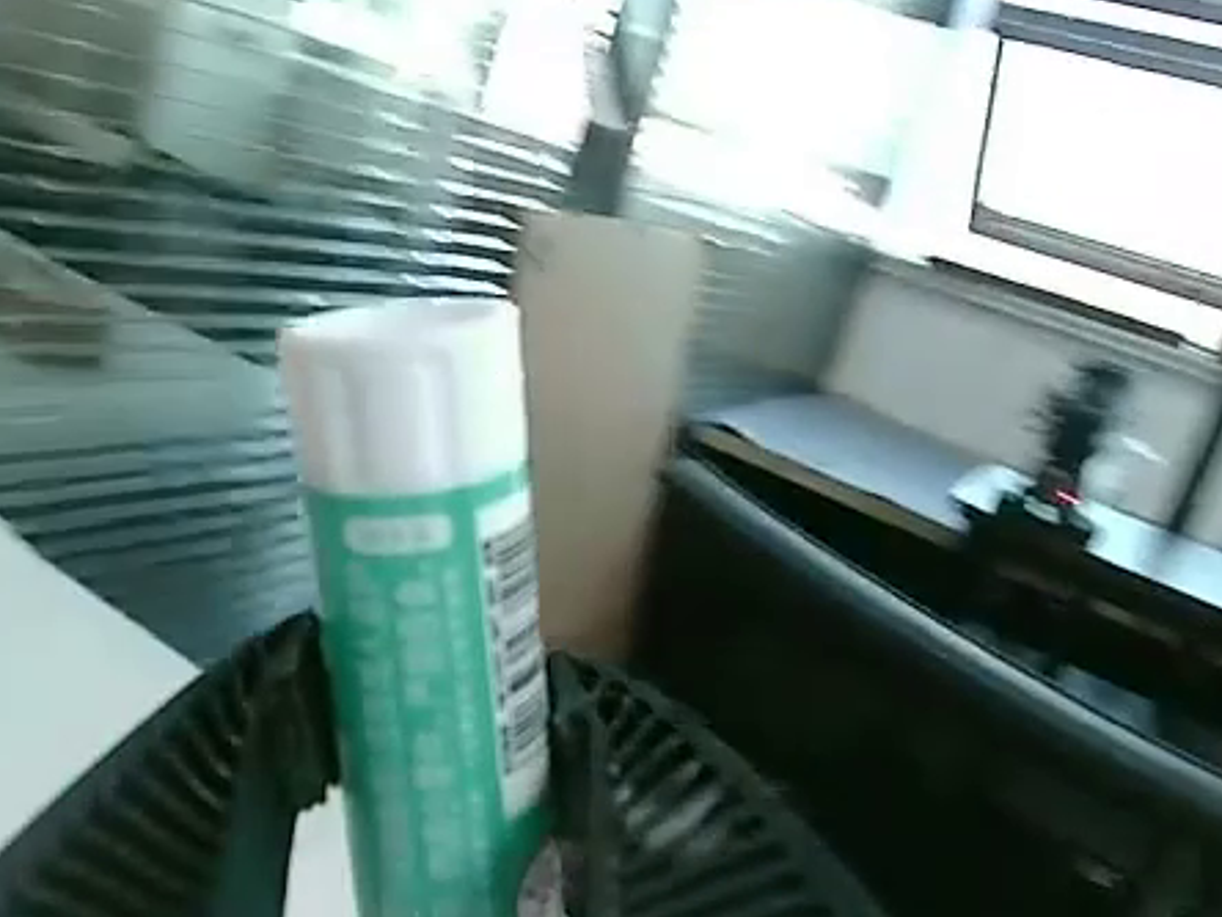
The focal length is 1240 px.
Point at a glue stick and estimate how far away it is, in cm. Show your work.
Pixel: (427, 709)
Edges: (326, 660), (540, 642)
Size in pixels = sqrt((540 - 326)^2 + (660 - 642)^2) = 215 px
Actual size ≈ 2.1 cm
Depth = focal length * actual size / size in pixels = 1240 * 2.1 / 215 = 12.1 cm
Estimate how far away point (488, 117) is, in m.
1.09
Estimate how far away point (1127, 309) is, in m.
1.59
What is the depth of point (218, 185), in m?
0.90
